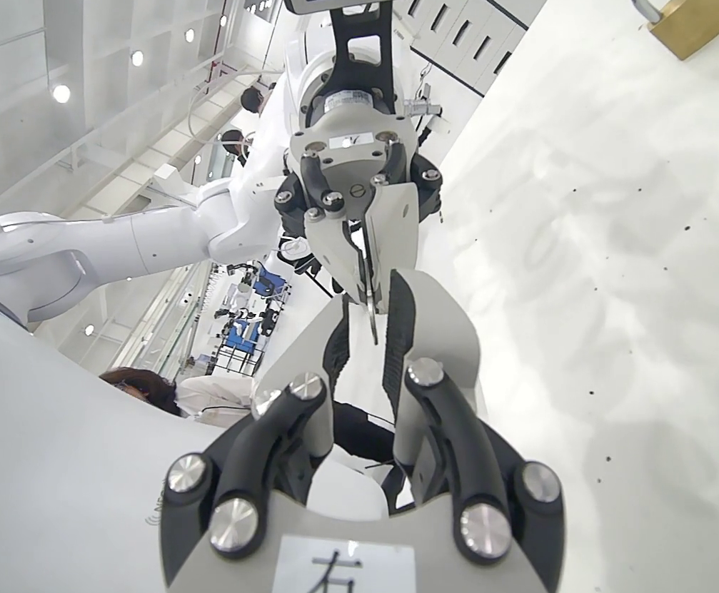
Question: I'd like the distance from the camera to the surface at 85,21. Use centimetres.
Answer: ~305.3 cm

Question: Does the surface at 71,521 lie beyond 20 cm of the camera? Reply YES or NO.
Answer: YES

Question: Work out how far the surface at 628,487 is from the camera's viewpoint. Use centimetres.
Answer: ~15.6 cm

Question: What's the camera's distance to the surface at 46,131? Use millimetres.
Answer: ~3271 mm

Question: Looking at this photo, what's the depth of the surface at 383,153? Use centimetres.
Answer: ~18.2 cm

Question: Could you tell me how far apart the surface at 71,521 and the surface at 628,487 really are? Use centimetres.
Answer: ~39.1 cm

